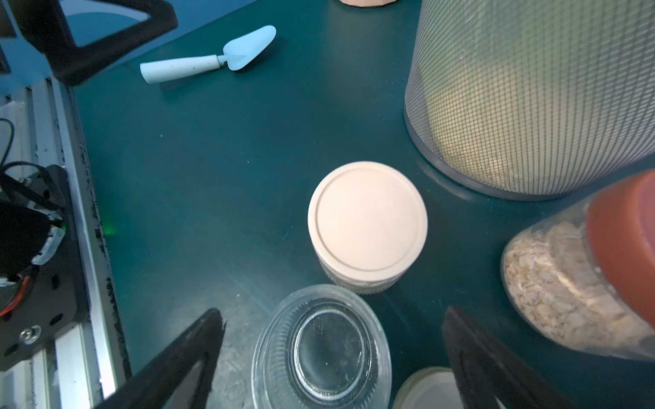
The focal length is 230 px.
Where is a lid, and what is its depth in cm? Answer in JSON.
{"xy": [367, 216], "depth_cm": 15.9}
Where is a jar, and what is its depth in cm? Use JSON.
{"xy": [578, 263], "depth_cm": 14.1}
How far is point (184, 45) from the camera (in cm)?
40.4
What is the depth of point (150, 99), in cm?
34.1
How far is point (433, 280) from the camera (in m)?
0.205
